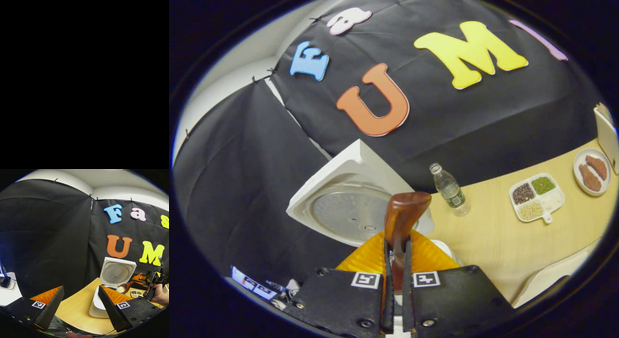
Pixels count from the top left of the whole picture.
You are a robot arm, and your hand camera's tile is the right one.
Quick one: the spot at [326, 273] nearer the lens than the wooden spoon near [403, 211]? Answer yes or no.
Yes
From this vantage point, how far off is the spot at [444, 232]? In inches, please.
17.1
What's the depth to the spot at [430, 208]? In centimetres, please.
58.2
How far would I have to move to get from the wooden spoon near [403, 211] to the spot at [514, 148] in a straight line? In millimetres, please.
582
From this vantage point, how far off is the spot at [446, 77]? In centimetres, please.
40.8
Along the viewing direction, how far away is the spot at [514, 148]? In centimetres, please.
43.8
